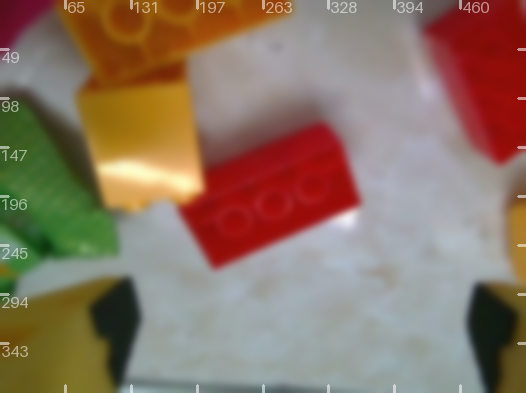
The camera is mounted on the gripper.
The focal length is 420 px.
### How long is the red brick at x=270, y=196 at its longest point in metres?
Around 0.062 meters

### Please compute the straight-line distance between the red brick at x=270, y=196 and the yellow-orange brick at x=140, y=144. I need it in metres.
Around 0.052 meters

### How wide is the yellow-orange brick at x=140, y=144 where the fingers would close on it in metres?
Around 0.032 meters

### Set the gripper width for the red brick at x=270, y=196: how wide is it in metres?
Around 0.036 meters

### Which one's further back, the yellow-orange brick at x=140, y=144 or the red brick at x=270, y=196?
The red brick

